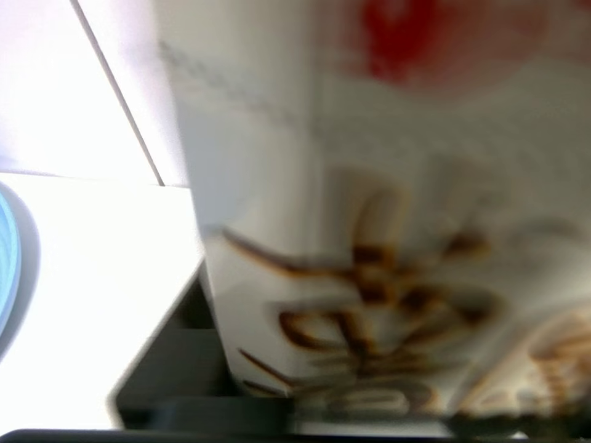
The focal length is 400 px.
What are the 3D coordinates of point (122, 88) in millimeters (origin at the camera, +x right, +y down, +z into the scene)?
(-91, -71, 223)

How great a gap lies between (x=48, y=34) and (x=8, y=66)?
38mm

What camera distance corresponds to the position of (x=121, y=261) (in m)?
0.260

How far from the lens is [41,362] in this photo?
0.742 ft

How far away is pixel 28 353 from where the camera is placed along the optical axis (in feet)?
0.752

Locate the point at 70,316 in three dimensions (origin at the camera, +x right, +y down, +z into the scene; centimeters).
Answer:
(-12.7, 5.4, 24.0)

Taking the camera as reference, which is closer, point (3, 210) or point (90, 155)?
point (3, 210)

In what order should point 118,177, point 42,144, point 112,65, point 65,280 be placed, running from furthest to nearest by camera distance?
point 118,177, point 42,144, point 65,280, point 112,65

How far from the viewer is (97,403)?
213 mm

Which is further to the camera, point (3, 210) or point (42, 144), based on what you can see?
point (42, 144)

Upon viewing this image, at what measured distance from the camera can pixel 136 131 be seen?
0.828 feet

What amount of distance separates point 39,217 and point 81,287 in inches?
2.56

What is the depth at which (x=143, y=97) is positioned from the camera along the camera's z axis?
22.7 cm

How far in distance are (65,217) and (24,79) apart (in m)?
0.090

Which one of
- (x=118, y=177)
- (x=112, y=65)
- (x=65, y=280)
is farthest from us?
(x=118, y=177)

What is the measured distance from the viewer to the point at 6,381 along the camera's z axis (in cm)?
22.1

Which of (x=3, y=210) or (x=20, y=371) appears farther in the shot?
(x=3, y=210)

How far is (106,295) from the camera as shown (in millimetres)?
247

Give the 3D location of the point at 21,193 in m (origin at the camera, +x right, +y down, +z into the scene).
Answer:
(-0.185, -0.019, 0.290)

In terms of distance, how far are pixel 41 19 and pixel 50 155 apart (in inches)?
4.38

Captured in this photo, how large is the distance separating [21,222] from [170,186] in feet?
0.308

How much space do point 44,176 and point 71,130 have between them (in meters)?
0.061

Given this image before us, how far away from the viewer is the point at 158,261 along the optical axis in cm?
25.9
